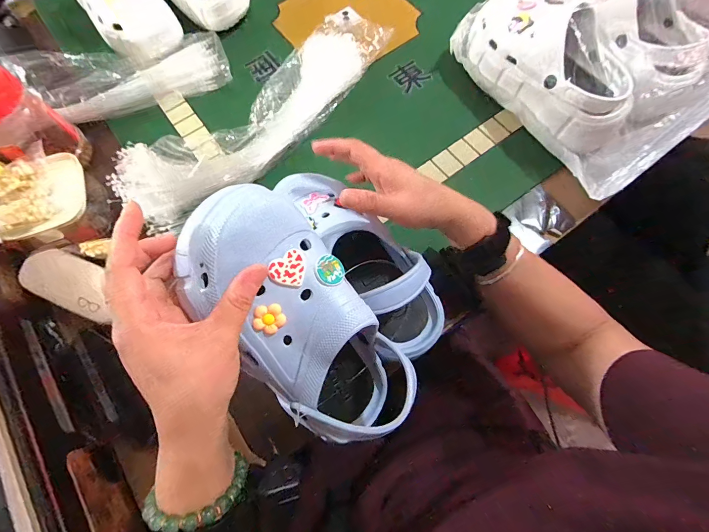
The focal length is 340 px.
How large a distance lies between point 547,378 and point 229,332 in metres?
0.365

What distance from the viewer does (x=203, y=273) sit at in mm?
234

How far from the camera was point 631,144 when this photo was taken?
17.26 inches

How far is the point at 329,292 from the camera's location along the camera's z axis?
0.260 m

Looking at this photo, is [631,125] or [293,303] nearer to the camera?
[293,303]

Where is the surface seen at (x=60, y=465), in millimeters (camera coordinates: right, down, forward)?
(-285, 193, 326)

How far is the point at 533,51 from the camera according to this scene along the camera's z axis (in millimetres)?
437

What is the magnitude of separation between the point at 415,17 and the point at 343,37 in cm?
14.9

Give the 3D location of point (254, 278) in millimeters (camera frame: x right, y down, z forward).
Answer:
(-68, 9, 229)

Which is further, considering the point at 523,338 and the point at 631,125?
the point at 631,125

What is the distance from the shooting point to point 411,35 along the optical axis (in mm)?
579

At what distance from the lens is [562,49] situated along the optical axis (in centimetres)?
41.3

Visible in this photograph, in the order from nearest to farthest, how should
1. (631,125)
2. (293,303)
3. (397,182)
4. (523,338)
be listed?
1. (293,303)
2. (397,182)
3. (523,338)
4. (631,125)

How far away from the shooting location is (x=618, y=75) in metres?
0.418

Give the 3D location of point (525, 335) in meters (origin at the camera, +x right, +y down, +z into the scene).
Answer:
(0.197, 0.080, 0.386)

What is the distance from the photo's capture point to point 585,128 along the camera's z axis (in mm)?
429

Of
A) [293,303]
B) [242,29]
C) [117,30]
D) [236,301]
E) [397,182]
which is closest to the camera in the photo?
[236,301]

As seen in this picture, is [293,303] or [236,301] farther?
[293,303]

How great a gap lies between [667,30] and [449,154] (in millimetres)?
318

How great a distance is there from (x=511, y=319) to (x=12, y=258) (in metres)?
0.632

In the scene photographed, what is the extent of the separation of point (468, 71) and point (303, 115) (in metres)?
0.268

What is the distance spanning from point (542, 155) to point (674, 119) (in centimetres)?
14.5

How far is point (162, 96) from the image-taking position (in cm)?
53.8
